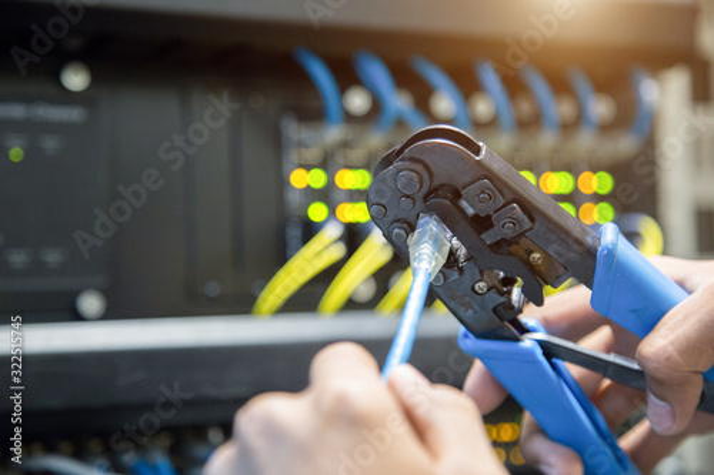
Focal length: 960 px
I need the width of the blue ethernet cable near (423,273). Tell me briefly. Just about 5 millimeters.
Depth to the blue ethernet cable near (423,273), please. Tell me briefly. Approximately 296 millimeters.
